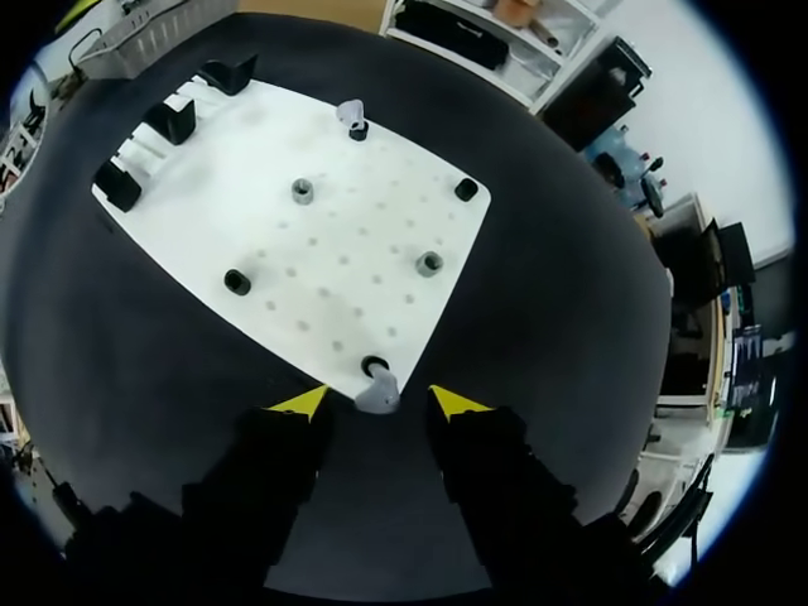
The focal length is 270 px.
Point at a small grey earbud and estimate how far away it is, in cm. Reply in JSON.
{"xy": [375, 394], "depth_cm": 10.0}
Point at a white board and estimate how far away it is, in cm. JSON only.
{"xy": [314, 253], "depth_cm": 13.7}
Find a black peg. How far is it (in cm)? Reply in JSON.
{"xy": [375, 368], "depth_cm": 11.6}
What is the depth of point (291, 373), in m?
0.13
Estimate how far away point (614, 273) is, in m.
0.20
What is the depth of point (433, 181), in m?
0.16
